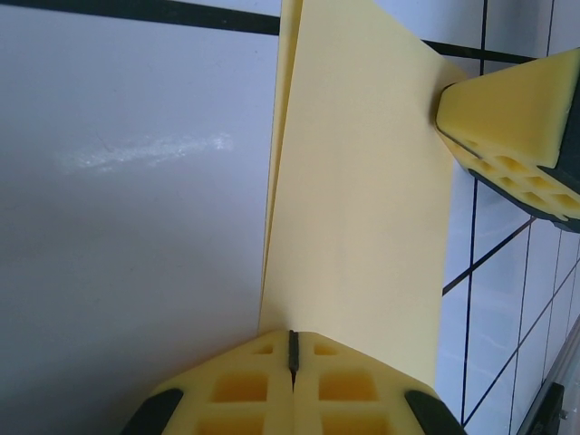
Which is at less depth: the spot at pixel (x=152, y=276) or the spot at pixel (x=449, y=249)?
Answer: the spot at pixel (x=152, y=276)
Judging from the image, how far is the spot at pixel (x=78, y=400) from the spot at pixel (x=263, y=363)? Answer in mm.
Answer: approximately 34 millimeters
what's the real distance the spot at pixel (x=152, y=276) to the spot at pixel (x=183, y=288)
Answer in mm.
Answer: approximately 7 millimeters
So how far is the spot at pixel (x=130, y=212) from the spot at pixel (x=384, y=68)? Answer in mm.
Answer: approximately 84 millimeters
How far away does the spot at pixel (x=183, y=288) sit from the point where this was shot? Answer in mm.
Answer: approximately 73 millimeters
